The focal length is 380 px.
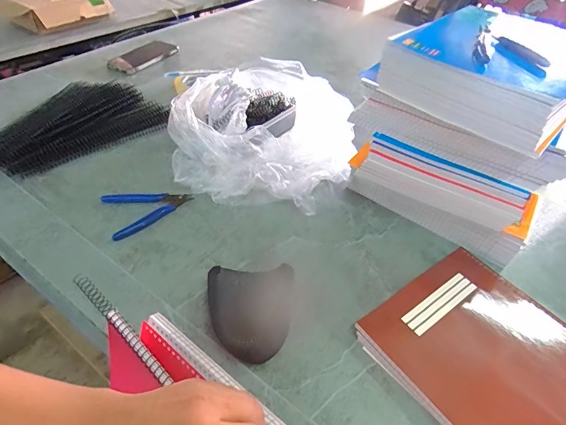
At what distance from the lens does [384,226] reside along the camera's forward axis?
550mm

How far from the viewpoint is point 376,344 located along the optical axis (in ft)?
1.325

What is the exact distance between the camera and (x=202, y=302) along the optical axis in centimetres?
44.3

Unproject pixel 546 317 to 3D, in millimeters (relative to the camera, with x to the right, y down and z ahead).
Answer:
(304, 121, 434)

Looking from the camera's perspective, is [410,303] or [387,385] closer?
[387,385]

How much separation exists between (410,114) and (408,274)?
0.208 meters

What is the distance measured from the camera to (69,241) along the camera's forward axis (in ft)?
1.663

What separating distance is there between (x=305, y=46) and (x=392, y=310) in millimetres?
902

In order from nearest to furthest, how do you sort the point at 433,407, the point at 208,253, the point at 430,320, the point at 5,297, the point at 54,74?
the point at 433,407, the point at 430,320, the point at 208,253, the point at 54,74, the point at 5,297

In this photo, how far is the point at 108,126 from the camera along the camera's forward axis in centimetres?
69.1

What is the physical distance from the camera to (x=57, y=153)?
25.07 inches

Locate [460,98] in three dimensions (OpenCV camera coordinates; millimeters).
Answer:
(210, -135, 444)

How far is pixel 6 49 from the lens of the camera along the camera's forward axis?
48.70 inches

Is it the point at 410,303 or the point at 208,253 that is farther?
the point at 208,253

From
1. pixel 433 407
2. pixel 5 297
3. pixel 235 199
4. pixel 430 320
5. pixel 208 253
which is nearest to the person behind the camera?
pixel 433 407

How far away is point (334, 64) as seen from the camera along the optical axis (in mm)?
1023

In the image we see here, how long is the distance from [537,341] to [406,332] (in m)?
0.143

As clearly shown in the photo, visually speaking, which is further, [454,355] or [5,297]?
[5,297]

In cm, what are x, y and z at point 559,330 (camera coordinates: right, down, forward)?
(31.1, 13.2, 42.1)

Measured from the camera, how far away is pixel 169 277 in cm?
46.6

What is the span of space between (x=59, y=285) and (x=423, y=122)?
0.496 metres

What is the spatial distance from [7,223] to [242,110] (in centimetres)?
38.3

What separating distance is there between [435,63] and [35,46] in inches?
55.09
